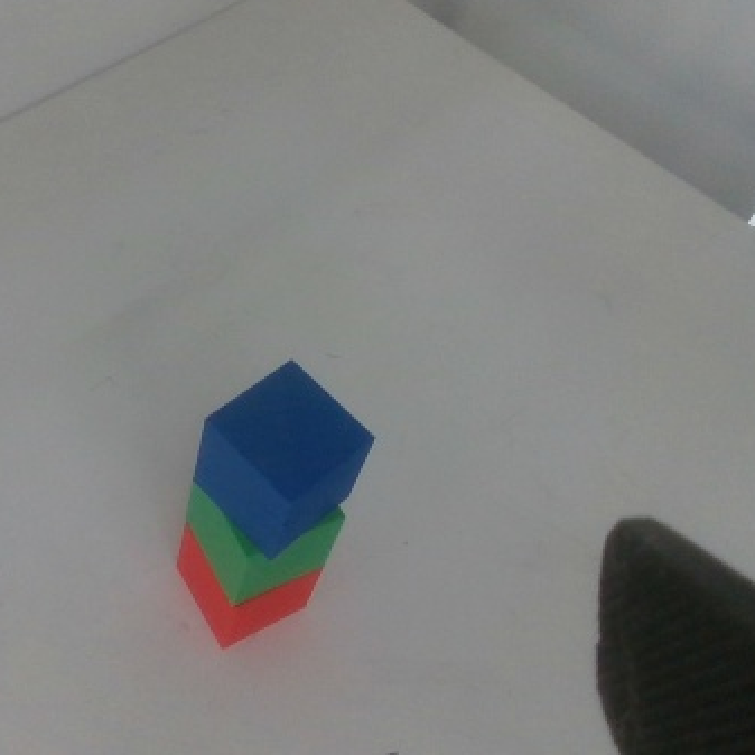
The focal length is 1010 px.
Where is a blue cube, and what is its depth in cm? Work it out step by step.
Position in the image: (287, 444)
Endpoints: (224, 510), (333, 401)
Size in the image = √((333 − 224)² + (510 − 401)²) = 154 px
Real size ≈ 6.6 cm
Distance from the camera = focal length × real size / size in the image = 1010 × 6.6 / 154 = 43.3 cm
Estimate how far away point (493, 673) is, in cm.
50.6
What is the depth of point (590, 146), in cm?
79.5
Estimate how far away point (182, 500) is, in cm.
54.8
